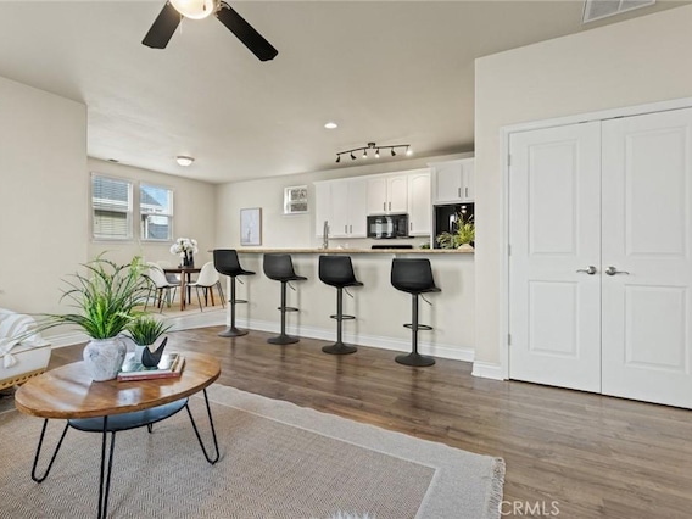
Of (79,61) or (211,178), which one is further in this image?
(211,178)

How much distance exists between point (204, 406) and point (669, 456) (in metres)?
2.69

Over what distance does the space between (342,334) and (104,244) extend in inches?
199

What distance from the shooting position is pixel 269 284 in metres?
4.86

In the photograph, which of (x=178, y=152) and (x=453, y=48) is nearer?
(x=453, y=48)

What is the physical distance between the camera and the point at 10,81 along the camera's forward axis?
349cm

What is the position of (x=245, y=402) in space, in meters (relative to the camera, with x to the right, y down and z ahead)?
(-0.70, 1.00, 2.50)

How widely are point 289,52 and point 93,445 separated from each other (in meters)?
3.13

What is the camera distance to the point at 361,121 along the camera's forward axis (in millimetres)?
4724

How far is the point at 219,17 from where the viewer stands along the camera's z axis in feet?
6.69

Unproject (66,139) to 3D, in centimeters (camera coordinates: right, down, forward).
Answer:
(-314, -135, 395)

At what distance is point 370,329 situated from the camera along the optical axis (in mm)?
4130

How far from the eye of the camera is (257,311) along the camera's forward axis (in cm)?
495

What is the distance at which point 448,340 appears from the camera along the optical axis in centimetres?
369

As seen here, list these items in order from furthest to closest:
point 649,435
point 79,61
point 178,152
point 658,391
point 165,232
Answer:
1. point 165,232
2. point 178,152
3. point 79,61
4. point 658,391
5. point 649,435

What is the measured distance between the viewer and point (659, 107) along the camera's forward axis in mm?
2614

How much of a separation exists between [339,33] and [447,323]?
2.78 meters

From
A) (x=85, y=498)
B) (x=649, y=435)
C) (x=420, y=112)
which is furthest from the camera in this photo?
(x=420, y=112)

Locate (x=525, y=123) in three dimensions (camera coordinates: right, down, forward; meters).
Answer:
(1.46, -1.11, 3.00)

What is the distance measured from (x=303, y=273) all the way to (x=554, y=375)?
112 inches

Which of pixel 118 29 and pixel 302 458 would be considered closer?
pixel 302 458

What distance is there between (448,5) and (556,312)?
2408mm

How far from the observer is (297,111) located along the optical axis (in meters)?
4.37
